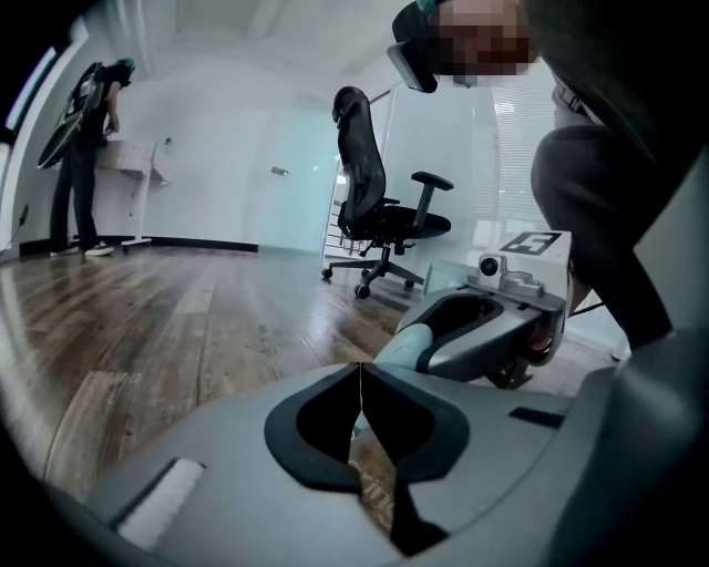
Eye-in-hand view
1. Find an office chair and give the pixel.
(377, 204)
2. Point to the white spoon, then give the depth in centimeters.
This photo doesn't show any white spoon.
